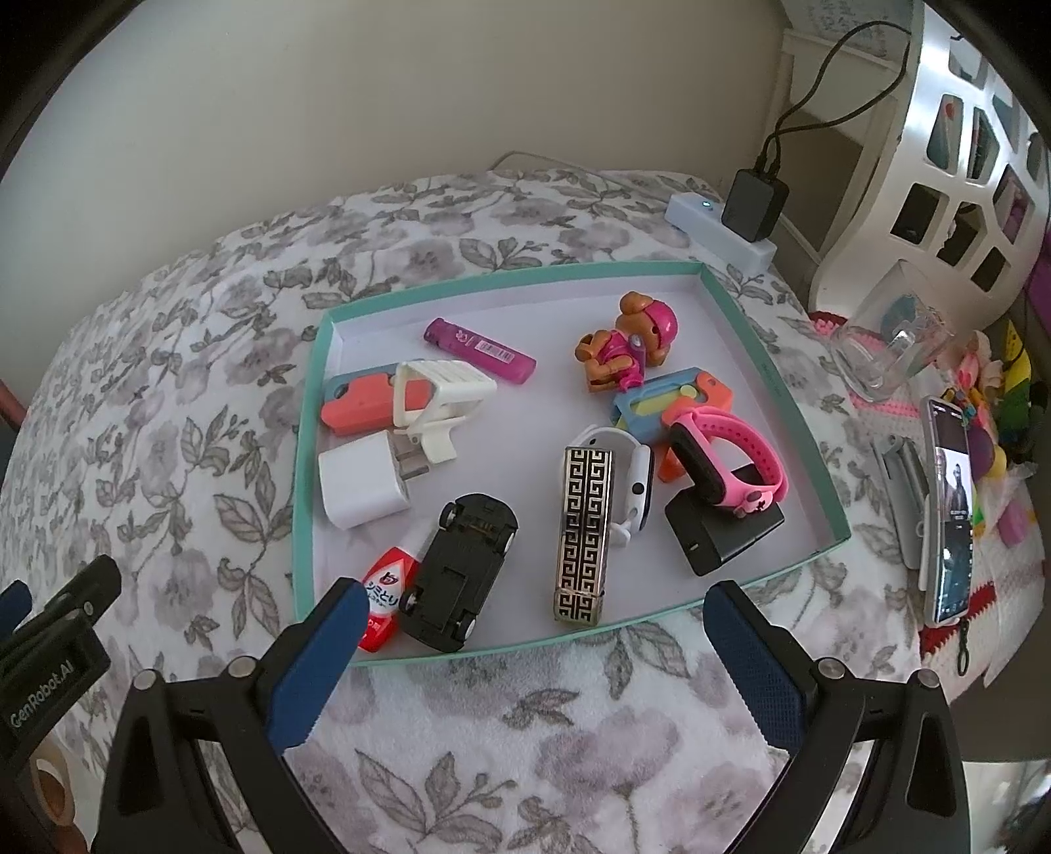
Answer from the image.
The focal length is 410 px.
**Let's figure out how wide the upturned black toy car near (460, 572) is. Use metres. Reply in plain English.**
The upturned black toy car near (460, 572) has a width of 0.035 metres.

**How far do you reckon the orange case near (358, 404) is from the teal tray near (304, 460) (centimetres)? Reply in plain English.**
The actual distance between the orange case near (358, 404) and the teal tray near (304, 460) is close to 4.6 centimetres.

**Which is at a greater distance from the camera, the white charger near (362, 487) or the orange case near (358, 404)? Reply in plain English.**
Of the white charger near (362, 487) and the orange case near (358, 404), the one with the larger depth is the orange case.

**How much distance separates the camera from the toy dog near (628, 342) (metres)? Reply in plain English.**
Along the camera's viewing axis, the toy dog near (628, 342) is 0.225 metres out.

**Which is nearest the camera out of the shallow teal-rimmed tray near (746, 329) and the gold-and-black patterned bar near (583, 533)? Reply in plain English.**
The nearer to the camera, of the shallow teal-rimmed tray near (746, 329) and the gold-and-black patterned bar near (583, 533), is the gold-and-black patterned bar.

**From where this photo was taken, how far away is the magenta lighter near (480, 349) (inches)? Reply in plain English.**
The depth of the magenta lighter near (480, 349) is 9.9 inches.

